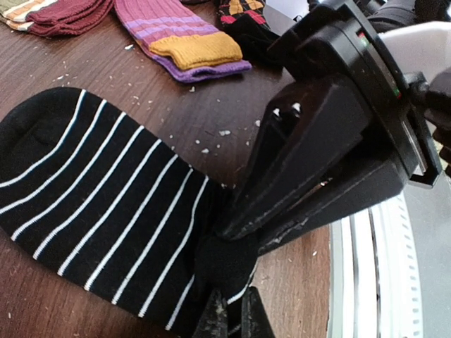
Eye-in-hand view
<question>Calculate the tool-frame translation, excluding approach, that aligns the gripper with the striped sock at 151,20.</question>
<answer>7.3 cm to the left, 13.8 cm up.</answer>
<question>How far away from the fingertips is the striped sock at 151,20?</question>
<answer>About 21.3 cm.</answer>
